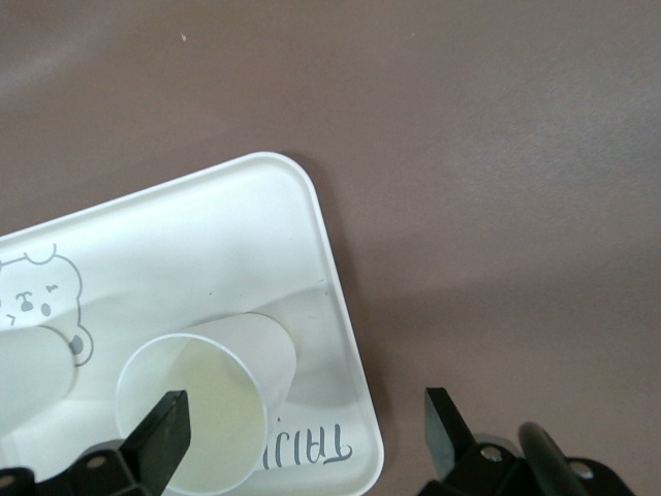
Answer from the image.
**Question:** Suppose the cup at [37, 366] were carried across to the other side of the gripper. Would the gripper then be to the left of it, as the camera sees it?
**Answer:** yes

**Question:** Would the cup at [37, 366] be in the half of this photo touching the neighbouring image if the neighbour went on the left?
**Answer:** yes

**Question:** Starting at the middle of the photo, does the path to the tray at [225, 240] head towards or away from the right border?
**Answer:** away from

